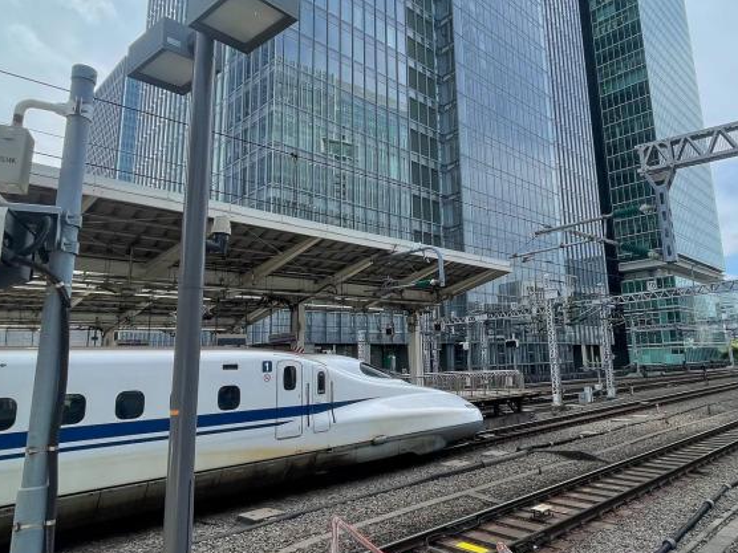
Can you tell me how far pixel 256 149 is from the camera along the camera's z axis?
41.5 meters

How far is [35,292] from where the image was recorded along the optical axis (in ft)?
68.5

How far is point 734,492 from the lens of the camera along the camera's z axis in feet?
34.1

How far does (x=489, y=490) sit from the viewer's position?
11178mm

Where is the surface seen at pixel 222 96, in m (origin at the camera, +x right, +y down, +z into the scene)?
(-12.94, -16.70, 48.80)

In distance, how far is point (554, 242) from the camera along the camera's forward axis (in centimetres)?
6113

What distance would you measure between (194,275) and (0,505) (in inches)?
298

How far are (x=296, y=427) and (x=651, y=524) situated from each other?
7.36m

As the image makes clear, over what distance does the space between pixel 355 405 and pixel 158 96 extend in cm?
8016

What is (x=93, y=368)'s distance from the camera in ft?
31.4

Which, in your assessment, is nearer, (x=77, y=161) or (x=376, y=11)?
(x=77, y=161)

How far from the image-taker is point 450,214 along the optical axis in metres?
52.7

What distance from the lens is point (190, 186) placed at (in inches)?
144

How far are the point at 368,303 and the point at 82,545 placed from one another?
16.2 metres

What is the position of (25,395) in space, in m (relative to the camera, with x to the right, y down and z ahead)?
(-5.33, 1.86, 9.01)

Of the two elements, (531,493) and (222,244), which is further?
(531,493)

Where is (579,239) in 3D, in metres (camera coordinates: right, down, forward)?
(26.36, -4.77, 60.74)

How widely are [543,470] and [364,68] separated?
1723 inches

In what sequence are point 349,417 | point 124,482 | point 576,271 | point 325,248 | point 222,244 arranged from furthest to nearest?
point 576,271
point 325,248
point 349,417
point 124,482
point 222,244

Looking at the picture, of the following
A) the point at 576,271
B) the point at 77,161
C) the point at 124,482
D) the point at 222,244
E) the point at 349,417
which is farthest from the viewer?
the point at 576,271

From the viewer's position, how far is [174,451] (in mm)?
3373

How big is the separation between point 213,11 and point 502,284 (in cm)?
5205

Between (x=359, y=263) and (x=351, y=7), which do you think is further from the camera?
(x=351, y=7)
